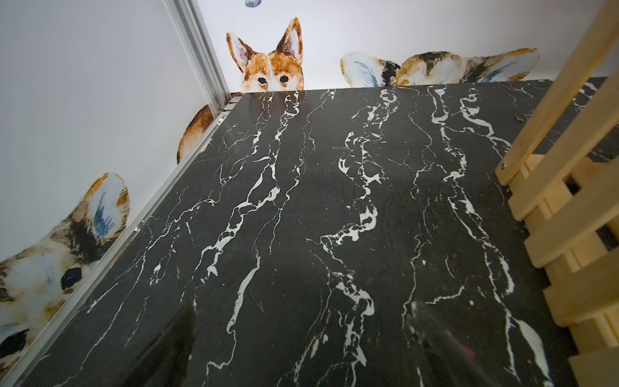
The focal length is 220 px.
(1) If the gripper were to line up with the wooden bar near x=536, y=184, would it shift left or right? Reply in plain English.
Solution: Looks like right.
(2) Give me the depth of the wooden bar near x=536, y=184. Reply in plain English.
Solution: 16.4 cm.
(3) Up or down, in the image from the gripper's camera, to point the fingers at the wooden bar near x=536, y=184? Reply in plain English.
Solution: Nudge it up.
